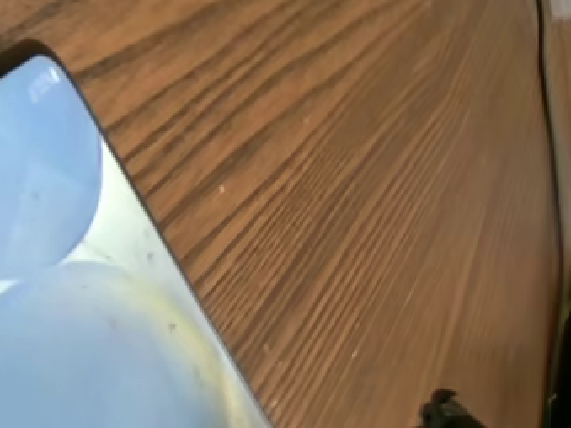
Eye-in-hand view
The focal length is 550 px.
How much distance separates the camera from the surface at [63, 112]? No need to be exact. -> 8 cm
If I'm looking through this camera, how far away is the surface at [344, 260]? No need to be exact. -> 17 cm
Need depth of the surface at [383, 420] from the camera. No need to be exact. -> 18 cm
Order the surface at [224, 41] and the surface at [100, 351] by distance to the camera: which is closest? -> the surface at [100, 351]
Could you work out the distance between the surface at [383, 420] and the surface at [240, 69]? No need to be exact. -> 12 cm
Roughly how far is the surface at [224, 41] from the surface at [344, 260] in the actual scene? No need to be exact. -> 7 cm
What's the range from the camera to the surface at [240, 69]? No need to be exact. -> 13 cm
